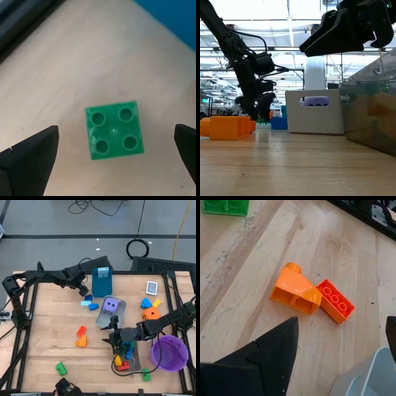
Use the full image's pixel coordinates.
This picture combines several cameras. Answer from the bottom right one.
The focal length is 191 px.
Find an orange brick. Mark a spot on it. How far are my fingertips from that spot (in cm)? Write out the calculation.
Where the fingertips would meet: pixel (342, 323), depth ≈ 10.9 cm
Orange brick: pixel (294, 290), depth ≈ 24.0 cm
Forward = object depth − fingertip depth = 24.0 − 10.9 = 13.1 cm
Right of the fingertips ≈ -4.7 cm
Down from the fingertips ≈ -1.9 cm
Straight-line distance = √(forward² + right² + down²) = √(13.1² + (-4.7)² + (-1.9)²) = 14.0 cm
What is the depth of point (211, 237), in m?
0.263
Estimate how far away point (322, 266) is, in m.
0.337
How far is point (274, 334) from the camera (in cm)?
8.0
